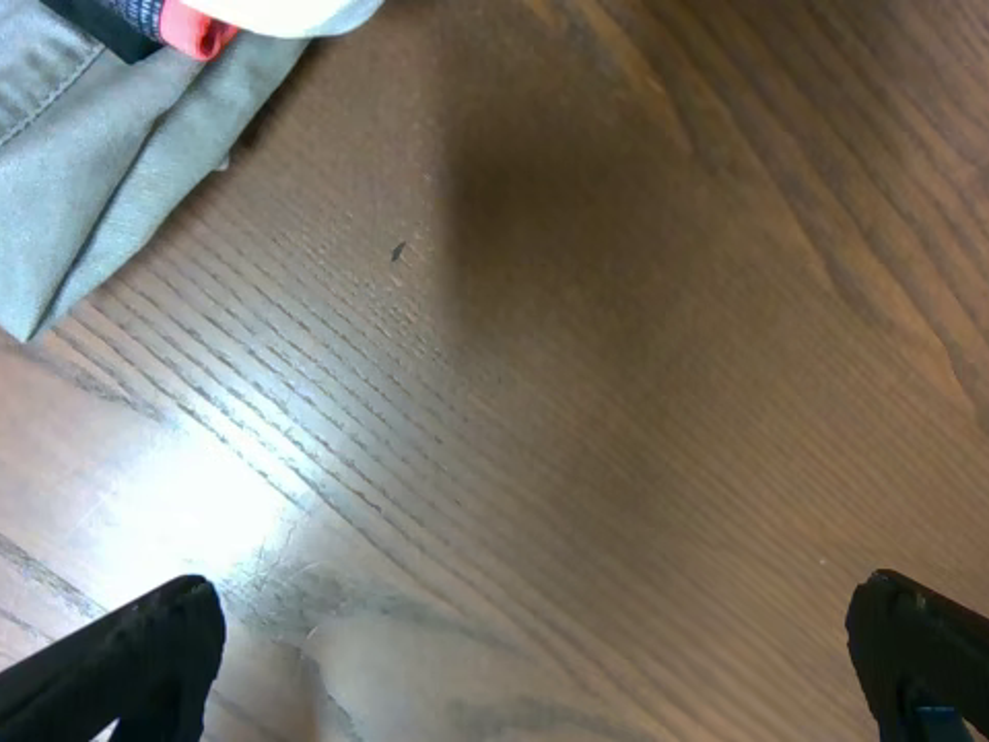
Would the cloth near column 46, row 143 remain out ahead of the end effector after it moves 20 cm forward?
no
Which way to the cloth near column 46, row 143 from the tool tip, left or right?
left
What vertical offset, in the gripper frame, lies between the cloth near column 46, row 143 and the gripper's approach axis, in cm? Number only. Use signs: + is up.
5.2
